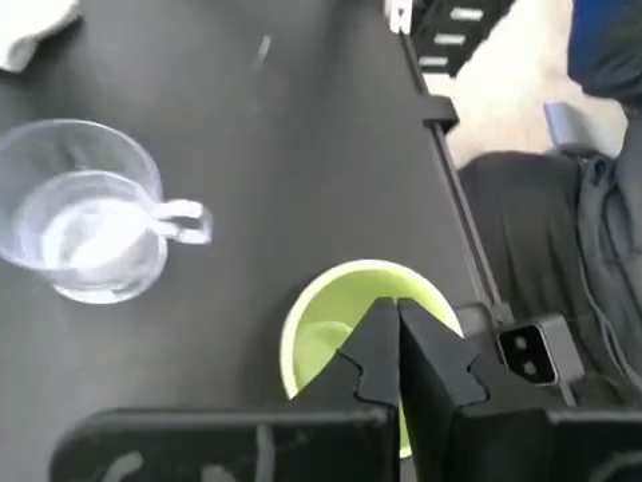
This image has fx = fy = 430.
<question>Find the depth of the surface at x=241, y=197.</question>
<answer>Approximately 0.330m</answer>
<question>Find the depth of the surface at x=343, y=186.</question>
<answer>Approximately 0.355m</answer>
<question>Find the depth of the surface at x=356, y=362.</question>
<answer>Approximately 0.070m</answer>
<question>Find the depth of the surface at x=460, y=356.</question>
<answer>Approximately 0.071m</answer>
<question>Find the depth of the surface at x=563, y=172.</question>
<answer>Approximately 0.716m</answer>
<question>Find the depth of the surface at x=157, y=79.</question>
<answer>Approximately 0.346m</answer>
